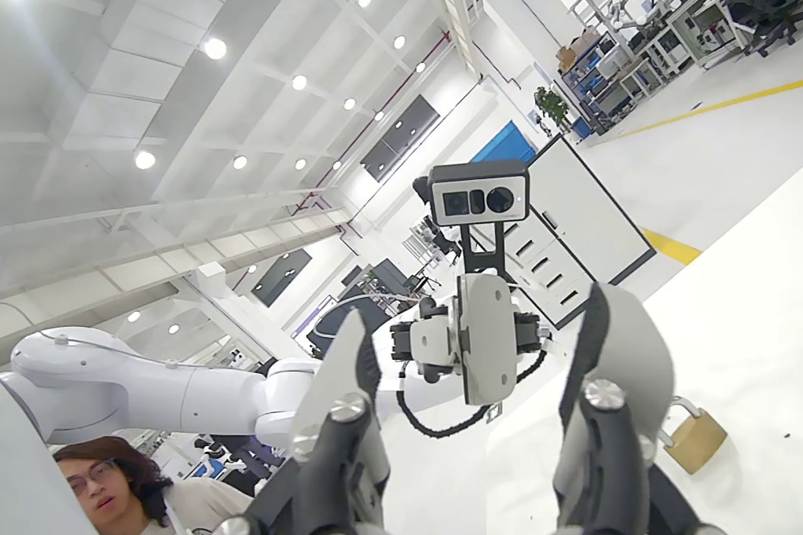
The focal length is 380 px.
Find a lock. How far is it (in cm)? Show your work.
Position in the image: (694, 441)
Endpoints: (668, 452), (707, 413)
Size in the image = √((707 - 668)² + (452 - 413)²) = 55 px
Physical size ≈ 4.2 cm
Distance = focal length · physical size / size in the image = 380 · 4.2 / 55 = 29.0 cm
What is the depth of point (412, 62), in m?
5.645
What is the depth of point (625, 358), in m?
0.092
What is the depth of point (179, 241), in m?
4.639
